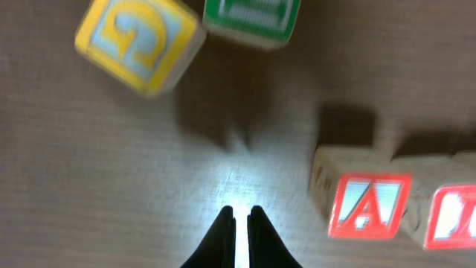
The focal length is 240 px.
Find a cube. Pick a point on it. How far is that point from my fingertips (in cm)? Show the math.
Where the fingertips would meet: at (236, 219), depth ≈ 9.5 cm
Cube: at (255, 21), depth ≈ 7.7 cm
Forward = object depth - fingertip depth = 7.7 - 9.5 = -1.8 cm
Right of the fingertips ≈ 0.6 cm
Down from the fingertips ≈ -7.0 cm
Total distance = sqrt(forward^2 + right^2 + down^2) = sqrt((-1.8)^2 + 0.6^2 + (-7.0)^2) = 7.3 cm
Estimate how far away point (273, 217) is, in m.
0.134
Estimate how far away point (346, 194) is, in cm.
9.6
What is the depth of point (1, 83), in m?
0.110
